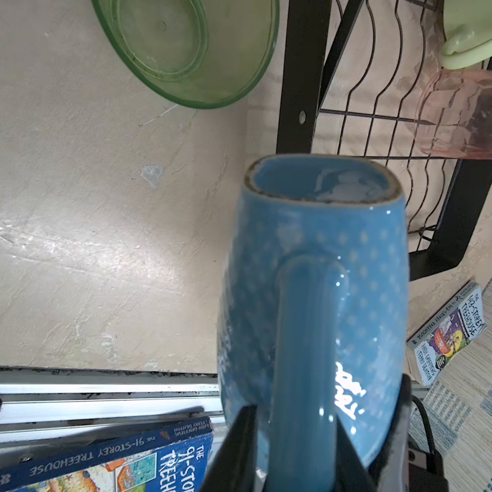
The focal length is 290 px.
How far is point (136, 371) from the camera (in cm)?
28.8
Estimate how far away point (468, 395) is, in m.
0.69
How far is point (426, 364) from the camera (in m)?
0.60
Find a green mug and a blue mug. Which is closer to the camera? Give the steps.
Green mug: pixel (485, 26), depth ≈ 25.9 cm
Blue mug: pixel (316, 216), depth ≈ 7.7 cm
Compare the depths: 7.7 < 25.9
Closer: blue mug
